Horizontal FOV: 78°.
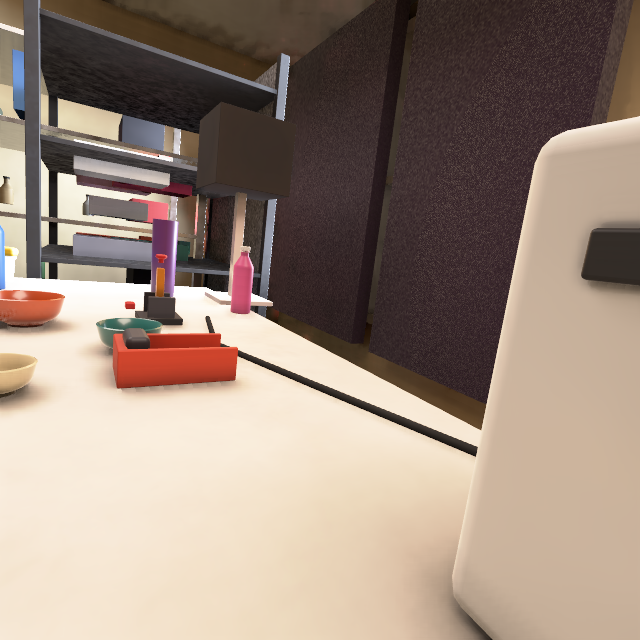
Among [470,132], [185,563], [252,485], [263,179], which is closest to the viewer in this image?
[185,563]

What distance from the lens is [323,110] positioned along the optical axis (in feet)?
10.23

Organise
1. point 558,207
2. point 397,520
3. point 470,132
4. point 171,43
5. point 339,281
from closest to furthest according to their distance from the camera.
1. point 558,207
2. point 397,520
3. point 470,132
4. point 339,281
5. point 171,43

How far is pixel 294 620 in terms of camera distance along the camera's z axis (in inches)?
8.39

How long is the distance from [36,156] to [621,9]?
212.8 cm

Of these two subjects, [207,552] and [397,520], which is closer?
[207,552]

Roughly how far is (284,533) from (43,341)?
0.58m

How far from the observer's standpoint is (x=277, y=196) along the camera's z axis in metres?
1.27

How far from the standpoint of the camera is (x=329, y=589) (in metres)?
0.23

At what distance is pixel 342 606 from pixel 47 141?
164.7 cm

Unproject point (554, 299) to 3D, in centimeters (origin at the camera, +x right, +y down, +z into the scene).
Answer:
(10.8, -0.9, 18.0)

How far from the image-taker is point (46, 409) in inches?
16.42

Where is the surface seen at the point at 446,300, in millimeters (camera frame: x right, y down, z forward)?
(660, -102, 2036)

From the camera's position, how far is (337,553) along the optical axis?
0.27 meters

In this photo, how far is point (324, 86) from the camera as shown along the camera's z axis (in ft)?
10.20

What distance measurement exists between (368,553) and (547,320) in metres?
0.20

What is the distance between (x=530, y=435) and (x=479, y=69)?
2214 millimetres

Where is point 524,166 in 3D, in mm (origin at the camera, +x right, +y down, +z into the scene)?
(881, -661, 1682)

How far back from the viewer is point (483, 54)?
1863 mm

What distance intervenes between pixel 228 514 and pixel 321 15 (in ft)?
11.65

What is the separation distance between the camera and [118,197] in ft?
11.05

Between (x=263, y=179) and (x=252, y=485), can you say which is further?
(x=263, y=179)

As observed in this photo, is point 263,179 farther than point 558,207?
Yes
